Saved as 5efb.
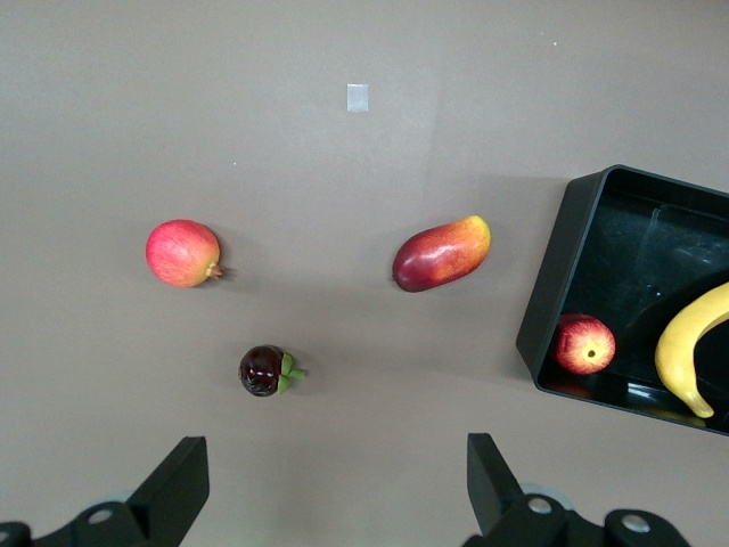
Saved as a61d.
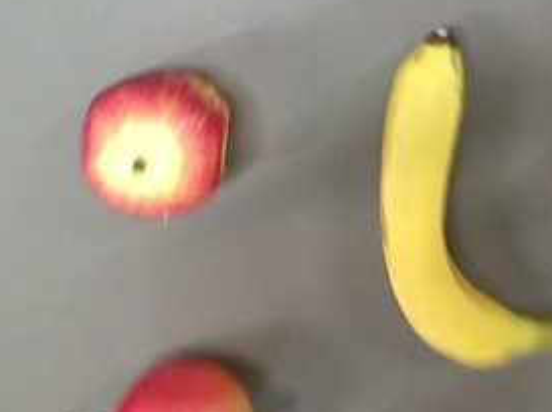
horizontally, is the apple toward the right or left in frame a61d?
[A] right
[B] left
B
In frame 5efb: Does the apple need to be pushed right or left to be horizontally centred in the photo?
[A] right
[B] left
B
